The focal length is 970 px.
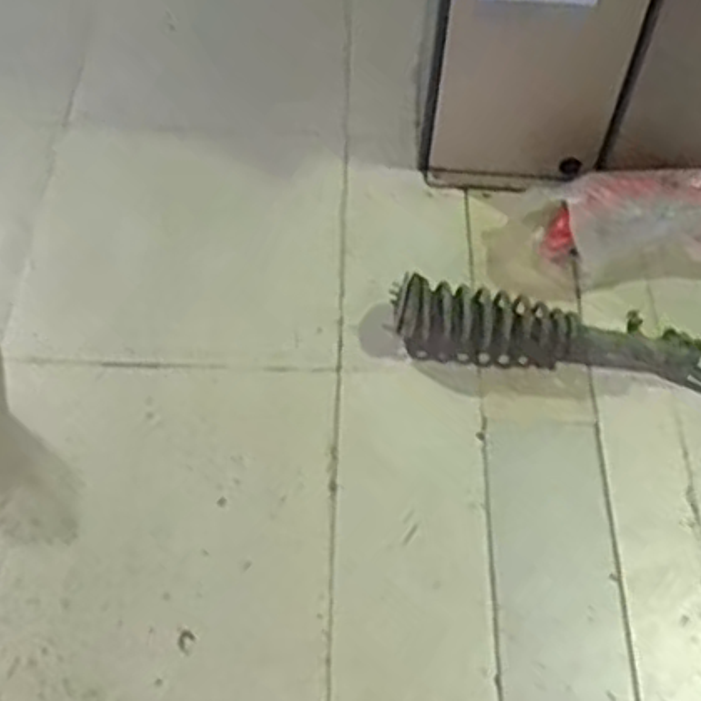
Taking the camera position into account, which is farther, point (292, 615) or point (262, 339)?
point (262, 339)

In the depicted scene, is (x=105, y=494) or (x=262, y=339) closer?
(x=105, y=494)

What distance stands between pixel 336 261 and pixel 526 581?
67.5 cm

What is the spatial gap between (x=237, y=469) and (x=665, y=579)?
2.232 feet

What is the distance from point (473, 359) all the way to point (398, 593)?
16.57 inches

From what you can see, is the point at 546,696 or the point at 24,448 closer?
the point at 546,696

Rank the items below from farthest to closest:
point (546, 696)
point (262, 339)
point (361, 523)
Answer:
1. point (262, 339)
2. point (361, 523)
3. point (546, 696)

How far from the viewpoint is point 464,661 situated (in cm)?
141.0

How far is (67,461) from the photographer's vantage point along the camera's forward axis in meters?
1.593

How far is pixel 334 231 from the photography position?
6.032 feet

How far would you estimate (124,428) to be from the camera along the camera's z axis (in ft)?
5.368

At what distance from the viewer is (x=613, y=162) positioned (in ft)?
6.042

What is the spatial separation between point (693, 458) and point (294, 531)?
66.0cm

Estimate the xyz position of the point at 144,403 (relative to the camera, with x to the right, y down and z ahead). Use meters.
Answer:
(-0.346, 0.087, 1.663)

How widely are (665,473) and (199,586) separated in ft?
2.465

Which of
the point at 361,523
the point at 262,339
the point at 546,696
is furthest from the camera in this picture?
the point at 262,339

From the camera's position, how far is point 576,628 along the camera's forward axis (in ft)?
4.707

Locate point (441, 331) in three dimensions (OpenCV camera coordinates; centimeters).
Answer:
(15.6, -3.3, 166.0)

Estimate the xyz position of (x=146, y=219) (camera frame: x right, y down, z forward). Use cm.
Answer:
(-38.5, -24.7, 183.8)

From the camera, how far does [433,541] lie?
4.971ft

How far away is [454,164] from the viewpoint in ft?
6.202

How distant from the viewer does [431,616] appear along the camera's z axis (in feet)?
4.764

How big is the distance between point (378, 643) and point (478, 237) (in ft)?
2.523
